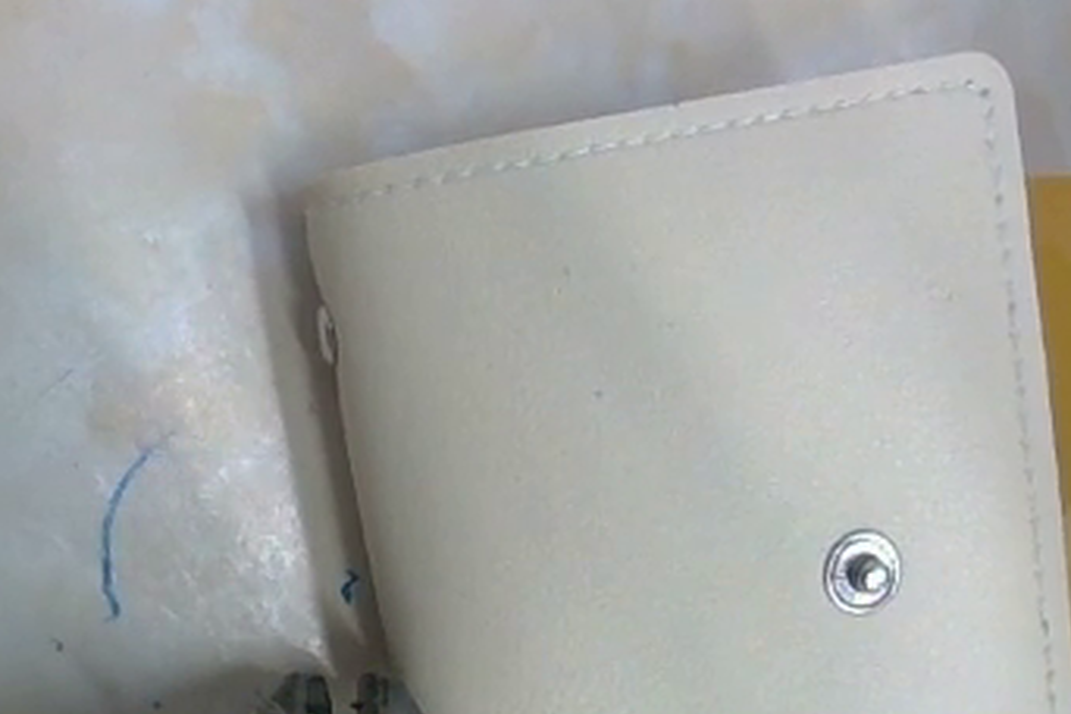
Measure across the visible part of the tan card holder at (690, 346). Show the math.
Real size ≈ 7.5 cm
Edge pixels: (382, 613), (1055, 500)
Size in pixels = √((1055 - 382)² + (613 - 500)²) = 682 px
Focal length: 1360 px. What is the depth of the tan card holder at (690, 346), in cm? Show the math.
Distance = focal length · real size / size in pixels = 1360 · 7.5 / 682 = 15.0 cm
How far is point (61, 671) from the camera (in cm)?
14.4
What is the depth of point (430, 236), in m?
0.141
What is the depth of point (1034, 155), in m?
0.194
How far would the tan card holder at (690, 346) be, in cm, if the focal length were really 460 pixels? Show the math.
Distance = focal length · real size / size in pixels = 460 · 7.5 / 682 = 5.1 cm
